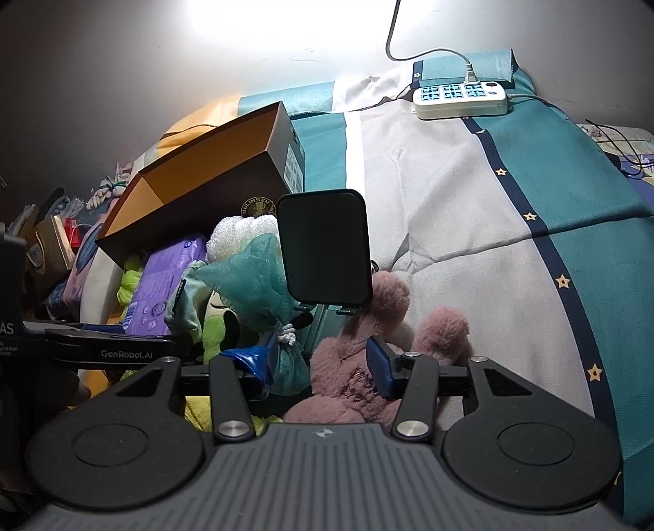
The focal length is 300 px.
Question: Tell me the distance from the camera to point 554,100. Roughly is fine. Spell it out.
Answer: Five hundred seventeen millimetres.

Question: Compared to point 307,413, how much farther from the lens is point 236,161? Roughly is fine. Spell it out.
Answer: Three hundred forty-six millimetres.

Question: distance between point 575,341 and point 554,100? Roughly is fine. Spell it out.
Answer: Six hundred eighty-nine millimetres.

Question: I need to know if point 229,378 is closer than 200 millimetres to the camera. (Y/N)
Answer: Y.

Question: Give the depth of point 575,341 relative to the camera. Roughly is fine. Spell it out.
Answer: One hundred eighty-two millimetres.

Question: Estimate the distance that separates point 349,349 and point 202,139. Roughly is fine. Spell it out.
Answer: Four hundred sixty-six millimetres.

